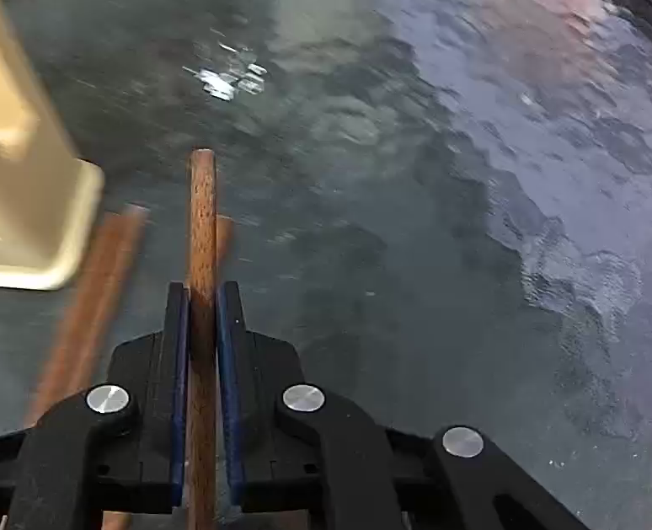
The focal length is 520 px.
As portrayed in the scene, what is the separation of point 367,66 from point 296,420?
0.627 feet

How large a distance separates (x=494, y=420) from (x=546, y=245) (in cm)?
6.5

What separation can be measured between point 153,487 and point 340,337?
0.353 feet

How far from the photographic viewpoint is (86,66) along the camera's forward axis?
0.248 metres

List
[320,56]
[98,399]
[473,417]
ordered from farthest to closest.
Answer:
[320,56] → [473,417] → [98,399]

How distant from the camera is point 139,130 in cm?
22.1

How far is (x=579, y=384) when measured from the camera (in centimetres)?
15.6

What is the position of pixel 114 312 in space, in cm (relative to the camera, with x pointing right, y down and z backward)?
(-7.5, 1.9, -17.6)

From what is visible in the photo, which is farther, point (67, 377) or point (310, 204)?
point (310, 204)

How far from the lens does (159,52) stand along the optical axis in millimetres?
247

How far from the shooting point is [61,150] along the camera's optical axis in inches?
7.12

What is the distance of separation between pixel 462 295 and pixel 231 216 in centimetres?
9.0

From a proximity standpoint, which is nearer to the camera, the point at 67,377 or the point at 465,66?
the point at 67,377

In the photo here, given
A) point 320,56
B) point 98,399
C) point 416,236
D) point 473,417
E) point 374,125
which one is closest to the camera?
point 98,399

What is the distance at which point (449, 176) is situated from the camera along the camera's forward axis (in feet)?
0.644

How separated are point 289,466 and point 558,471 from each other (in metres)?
0.113

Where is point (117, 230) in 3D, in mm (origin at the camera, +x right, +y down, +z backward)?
(-80, -12, -189)

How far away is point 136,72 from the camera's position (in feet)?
0.791

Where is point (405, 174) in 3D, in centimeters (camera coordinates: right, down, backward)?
(3.1, -3.4, -19.8)

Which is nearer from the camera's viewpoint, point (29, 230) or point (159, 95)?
point (29, 230)

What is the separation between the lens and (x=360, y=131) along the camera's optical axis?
0.210 meters

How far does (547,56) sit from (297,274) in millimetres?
163

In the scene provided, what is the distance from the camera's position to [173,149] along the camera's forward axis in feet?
0.699
